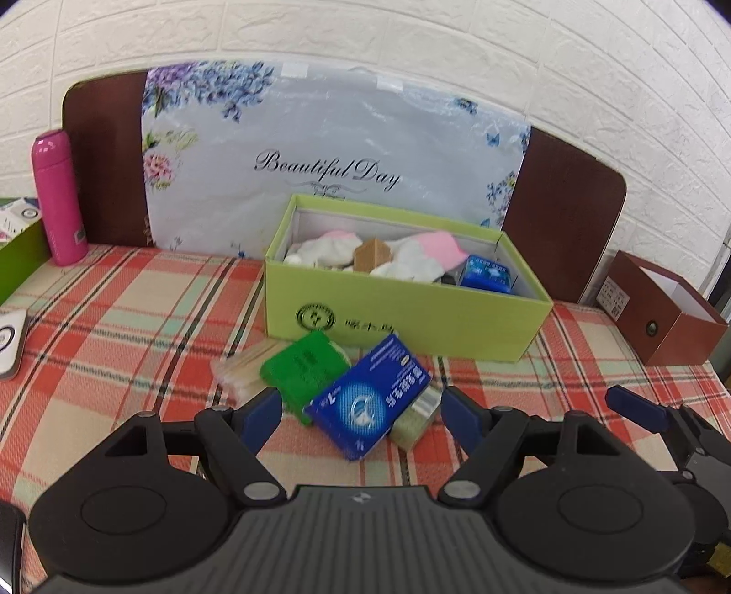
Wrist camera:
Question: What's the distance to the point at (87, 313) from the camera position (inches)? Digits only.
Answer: 11.4

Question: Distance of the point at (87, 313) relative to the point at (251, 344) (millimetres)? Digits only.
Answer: 204

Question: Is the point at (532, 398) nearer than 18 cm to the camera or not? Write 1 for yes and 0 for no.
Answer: 0

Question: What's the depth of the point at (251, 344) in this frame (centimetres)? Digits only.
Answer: 31.0

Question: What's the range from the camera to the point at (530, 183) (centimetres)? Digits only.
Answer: 38.9

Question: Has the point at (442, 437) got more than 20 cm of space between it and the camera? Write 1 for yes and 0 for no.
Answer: 1

